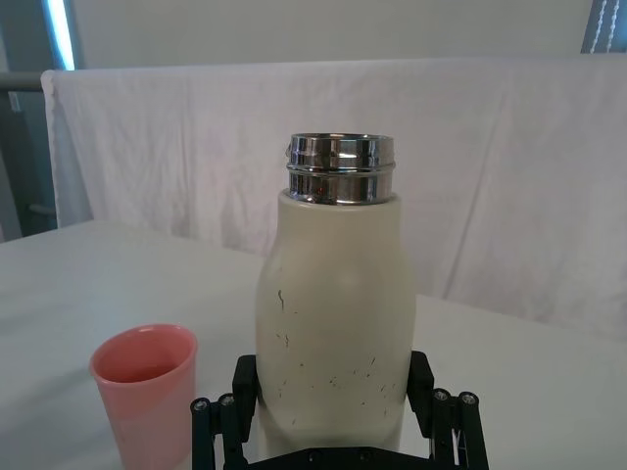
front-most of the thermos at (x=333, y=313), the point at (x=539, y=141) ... the thermos at (x=333, y=313)
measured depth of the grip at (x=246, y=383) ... 0.156 meters
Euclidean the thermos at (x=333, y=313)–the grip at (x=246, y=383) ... 0.051 meters
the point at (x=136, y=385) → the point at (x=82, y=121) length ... 0.851 meters
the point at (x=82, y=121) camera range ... 0.873 meters
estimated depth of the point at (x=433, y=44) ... 0.745 meters
